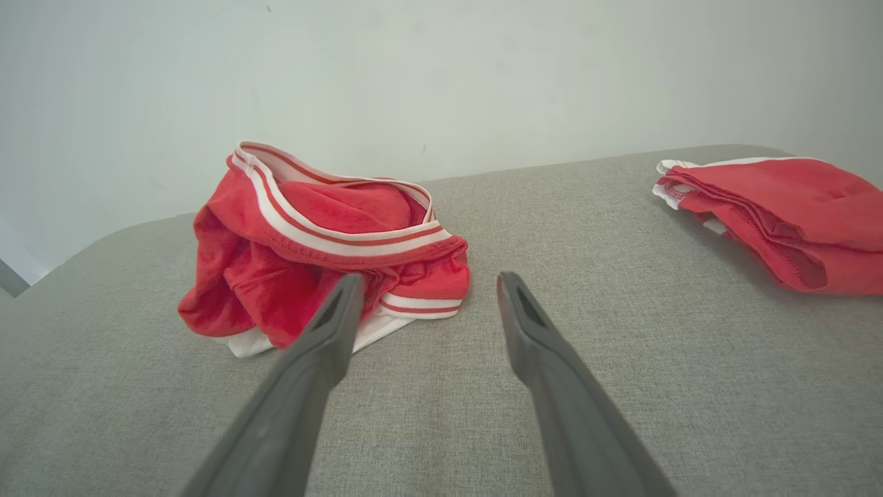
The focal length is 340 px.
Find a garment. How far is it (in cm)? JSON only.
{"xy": [299, 225], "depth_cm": 17.7}
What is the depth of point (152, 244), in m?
0.438
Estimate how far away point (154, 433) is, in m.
0.217
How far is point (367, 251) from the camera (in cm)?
20.1
